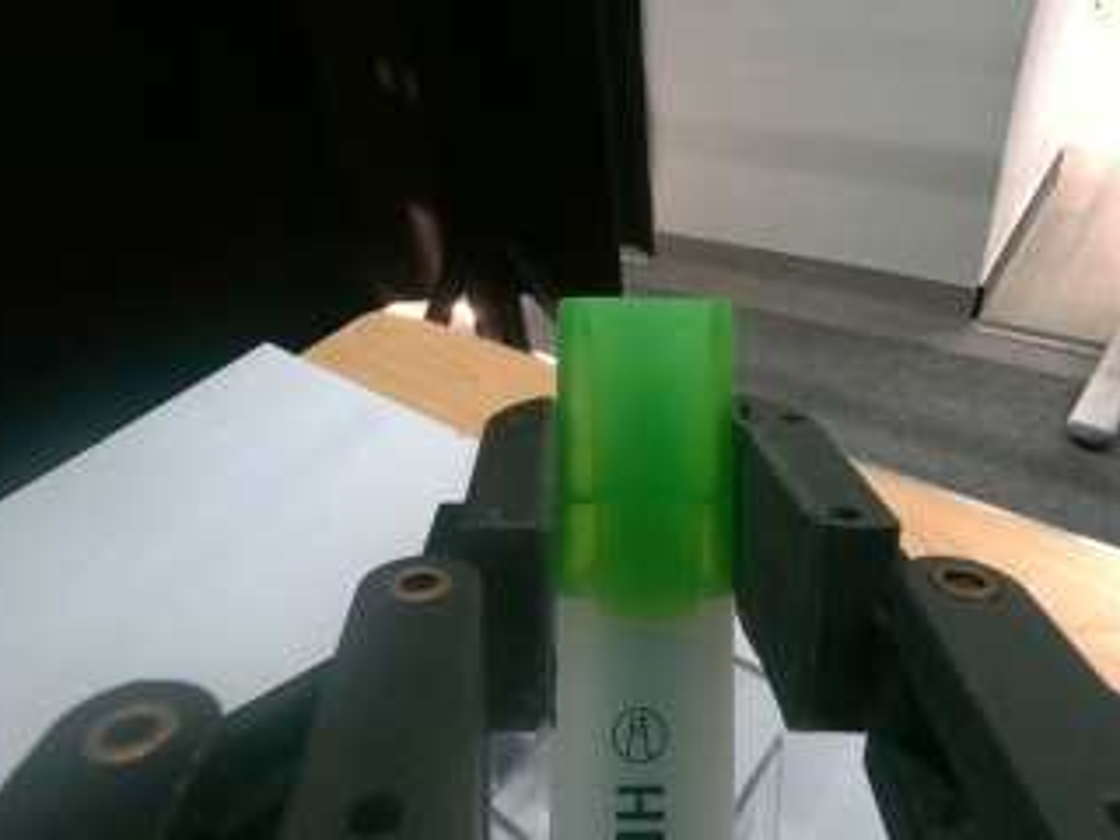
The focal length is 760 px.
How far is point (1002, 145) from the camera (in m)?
1.318
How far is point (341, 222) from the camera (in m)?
1.350
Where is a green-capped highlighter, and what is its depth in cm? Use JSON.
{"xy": [642, 761], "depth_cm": 9.3}
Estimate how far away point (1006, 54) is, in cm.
124.1
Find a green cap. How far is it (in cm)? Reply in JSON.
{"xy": [645, 530], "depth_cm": 9.3}
